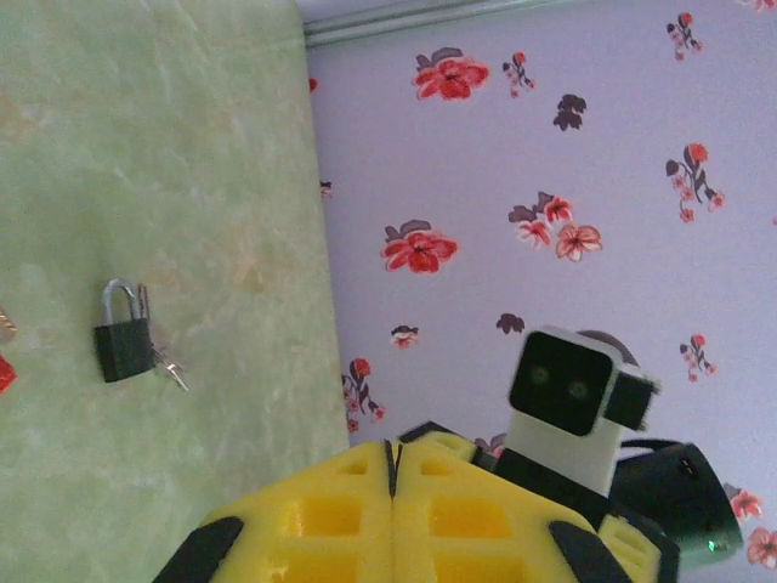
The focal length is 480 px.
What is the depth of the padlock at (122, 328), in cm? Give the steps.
Physical size ≈ 2.9 cm
Edge pixels: (95, 333), (149, 324)
Size in the image = √((149 − 95)² + (333 − 324)²) = 55 px
Distance = focal length × physical size ÷ size in the image = 480 × 2.9 ÷ 55 = 25.3 cm
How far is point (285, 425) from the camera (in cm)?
46.9
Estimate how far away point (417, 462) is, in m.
0.08
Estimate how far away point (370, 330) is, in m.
0.76
